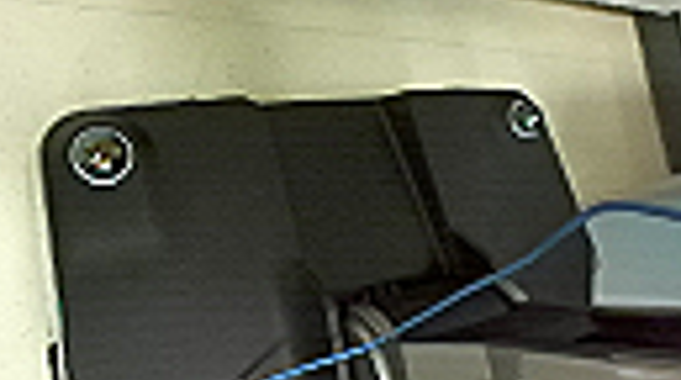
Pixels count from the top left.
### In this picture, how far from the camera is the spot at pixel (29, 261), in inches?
24.6 inches

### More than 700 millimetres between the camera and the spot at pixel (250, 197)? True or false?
false

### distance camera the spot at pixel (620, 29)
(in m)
1.318 metres

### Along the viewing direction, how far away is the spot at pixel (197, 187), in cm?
46.0 centimetres

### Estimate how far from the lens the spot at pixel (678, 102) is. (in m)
1.271 metres

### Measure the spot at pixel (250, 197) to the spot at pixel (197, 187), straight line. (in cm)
5.2 centimetres

